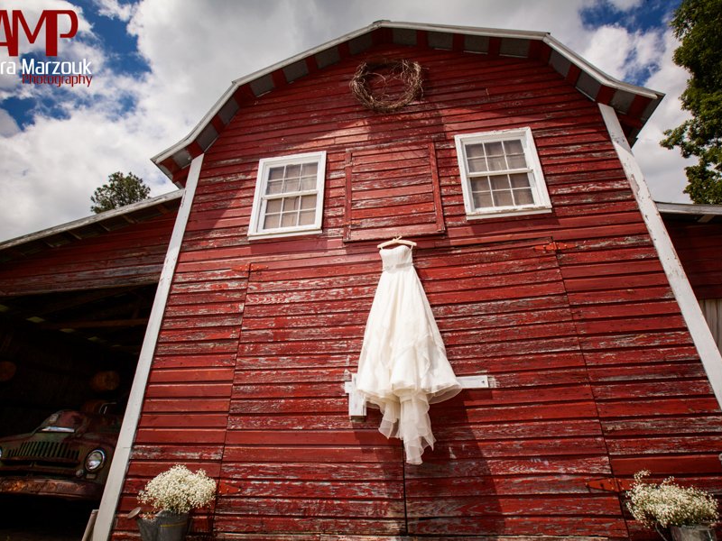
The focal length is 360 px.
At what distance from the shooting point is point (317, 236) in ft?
17.6

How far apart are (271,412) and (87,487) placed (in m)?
2.69

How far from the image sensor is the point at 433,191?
5261 millimetres

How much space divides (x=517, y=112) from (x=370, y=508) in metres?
5.83

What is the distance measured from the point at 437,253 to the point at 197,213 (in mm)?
3945

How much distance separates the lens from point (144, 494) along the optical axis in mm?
4241

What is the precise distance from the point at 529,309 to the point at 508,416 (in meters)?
1.29

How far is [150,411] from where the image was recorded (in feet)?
15.6

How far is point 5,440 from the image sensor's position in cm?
555

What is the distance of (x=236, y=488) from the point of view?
4.20m

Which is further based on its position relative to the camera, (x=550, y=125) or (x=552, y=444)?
(x=550, y=125)

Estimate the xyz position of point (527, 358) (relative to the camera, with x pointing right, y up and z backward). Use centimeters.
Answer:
(197, -103, -414)

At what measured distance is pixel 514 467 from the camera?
374 centimetres

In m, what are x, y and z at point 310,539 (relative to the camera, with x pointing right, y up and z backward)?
(-0.53, -2.83, -3.80)

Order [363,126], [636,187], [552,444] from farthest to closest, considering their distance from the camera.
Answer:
[363,126] → [636,187] → [552,444]

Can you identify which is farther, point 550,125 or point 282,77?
point 282,77

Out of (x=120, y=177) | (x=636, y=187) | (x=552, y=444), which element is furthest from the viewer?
(x=120, y=177)

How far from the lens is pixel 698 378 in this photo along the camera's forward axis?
3728 mm

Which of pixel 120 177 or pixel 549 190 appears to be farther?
pixel 120 177

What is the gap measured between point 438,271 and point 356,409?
2.02 m

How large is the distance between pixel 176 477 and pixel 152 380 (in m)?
1.55

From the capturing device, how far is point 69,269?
6.58 m

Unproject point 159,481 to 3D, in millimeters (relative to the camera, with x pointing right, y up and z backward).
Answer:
(-2081, -2191, -3817)
